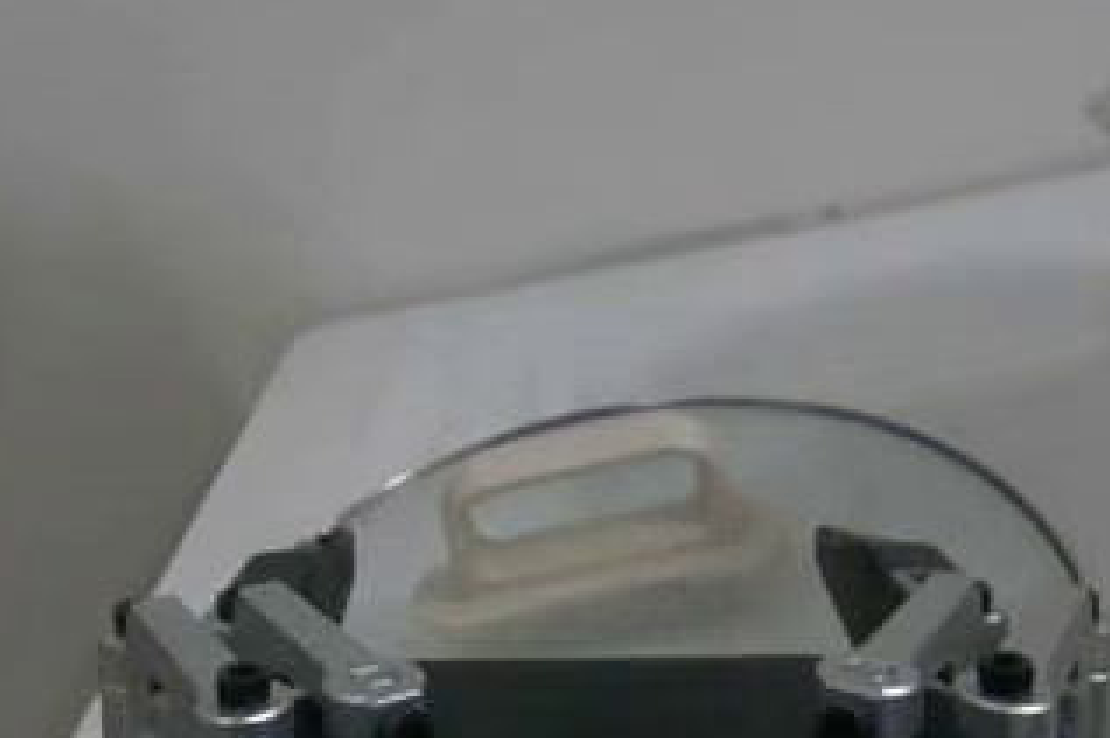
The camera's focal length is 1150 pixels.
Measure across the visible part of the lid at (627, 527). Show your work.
Actual size: about 24.9 cm
Opposite edges: (350, 532), (1040, 522)
Apparent size = sqrt((1040 - 350)^2 + (532 - 522)^2) = 690 px
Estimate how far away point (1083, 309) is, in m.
0.496
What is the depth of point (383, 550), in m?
0.432
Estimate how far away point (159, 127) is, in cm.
65.4
